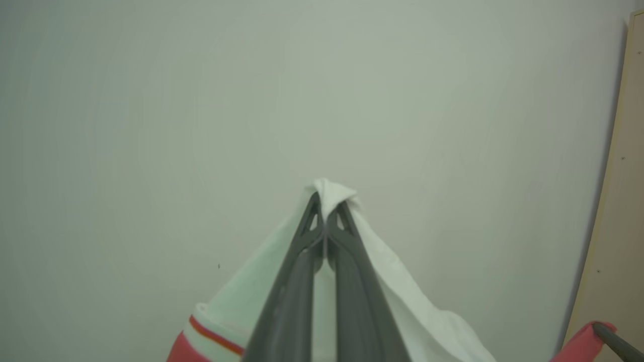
**Work out how far the point at <104, 62> is from the camera's viewpoint. Give it in centimeters. Digits only.**
38.4

**distance from camera to the point at <61, 265>? Give it in centimeters. Digits only.**
38.5

**So how far away from us is the point at <54, 347> in this picture? Give it in centimeters. Digits only.**
38.1

**What's the range from the camera to the point at <152, 284>? Give it in centimeters. Digits only.**
43.7

